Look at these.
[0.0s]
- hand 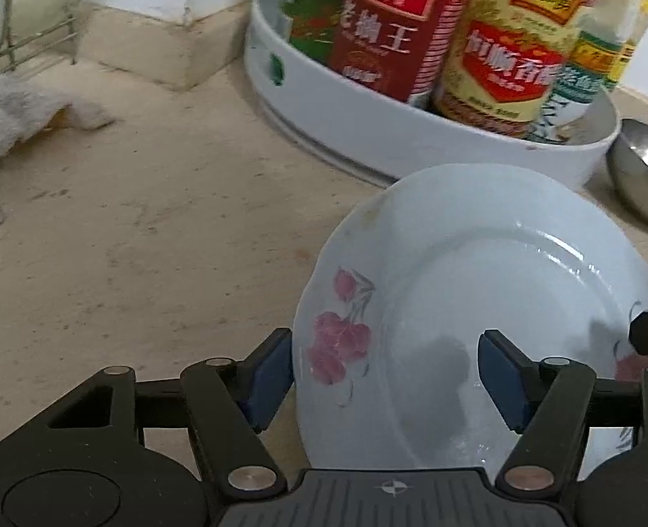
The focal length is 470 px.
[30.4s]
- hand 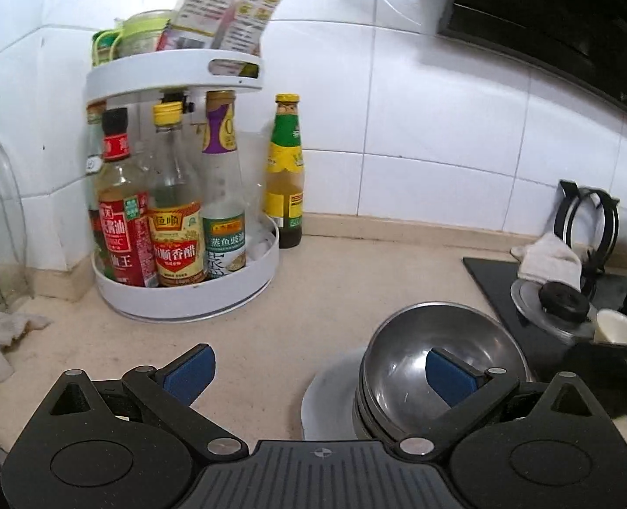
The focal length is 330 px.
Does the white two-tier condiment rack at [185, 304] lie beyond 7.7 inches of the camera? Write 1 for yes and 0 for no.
1
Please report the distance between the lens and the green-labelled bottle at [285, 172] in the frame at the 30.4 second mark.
Relative to the camera, the green-labelled bottle at [285, 172] in the frame at the 30.4 second mark sits at a depth of 20 inches.
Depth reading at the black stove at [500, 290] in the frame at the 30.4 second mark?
In camera coordinates, the black stove at [500, 290] in the frame at the 30.4 second mark has a depth of 19 inches.
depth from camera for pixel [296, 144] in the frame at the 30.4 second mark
The camera is separated from pixel [296, 144] in the frame at the 30.4 second mark by 20 inches.
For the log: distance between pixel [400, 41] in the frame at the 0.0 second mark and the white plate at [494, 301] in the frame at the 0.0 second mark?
The distance separating pixel [400, 41] in the frame at the 0.0 second mark and the white plate at [494, 301] in the frame at the 0.0 second mark is roughly 5 inches.
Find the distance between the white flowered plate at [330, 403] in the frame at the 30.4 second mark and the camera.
Measured from the camera, the white flowered plate at [330, 403] in the frame at the 30.4 second mark is 11 inches away.
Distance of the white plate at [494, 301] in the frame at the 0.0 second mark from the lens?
The white plate at [494, 301] in the frame at the 0.0 second mark is at a depth of 7 inches.
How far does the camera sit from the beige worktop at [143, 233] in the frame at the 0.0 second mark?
The distance from the camera to the beige worktop at [143, 233] in the frame at the 0.0 second mark is 8 inches.
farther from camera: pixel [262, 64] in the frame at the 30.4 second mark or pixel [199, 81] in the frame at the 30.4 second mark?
In terms of distance to the camera, between pixel [262, 64] in the frame at the 30.4 second mark and pixel [199, 81] in the frame at the 30.4 second mark the larger belongs to pixel [262, 64] in the frame at the 30.4 second mark.
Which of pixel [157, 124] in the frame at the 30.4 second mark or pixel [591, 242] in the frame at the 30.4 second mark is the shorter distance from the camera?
For pixel [157, 124] in the frame at the 30.4 second mark versus pixel [591, 242] in the frame at the 30.4 second mark, closer to the camera is pixel [157, 124] in the frame at the 30.4 second mark.
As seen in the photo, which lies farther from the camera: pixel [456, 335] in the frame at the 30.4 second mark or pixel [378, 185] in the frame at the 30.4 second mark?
Out of pixel [456, 335] in the frame at the 30.4 second mark and pixel [378, 185] in the frame at the 30.4 second mark, the one further from the camera is pixel [378, 185] in the frame at the 30.4 second mark.
